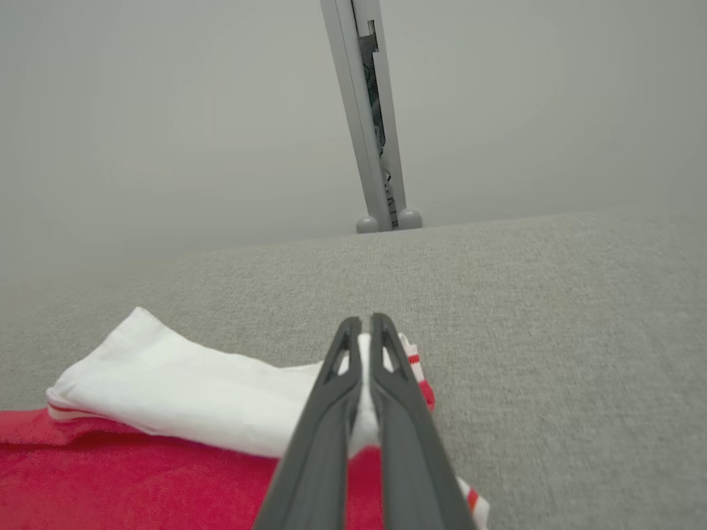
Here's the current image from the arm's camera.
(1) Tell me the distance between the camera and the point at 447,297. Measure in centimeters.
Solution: About 23.0cm.
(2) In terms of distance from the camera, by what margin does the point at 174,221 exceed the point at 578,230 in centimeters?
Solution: About 36.7cm.
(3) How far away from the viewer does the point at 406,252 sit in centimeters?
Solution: About 28.5cm.
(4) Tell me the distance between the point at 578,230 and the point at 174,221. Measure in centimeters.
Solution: About 61.1cm.
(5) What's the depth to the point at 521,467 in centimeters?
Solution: About 14.2cm.
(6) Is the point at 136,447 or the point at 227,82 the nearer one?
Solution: The point at 136,447.
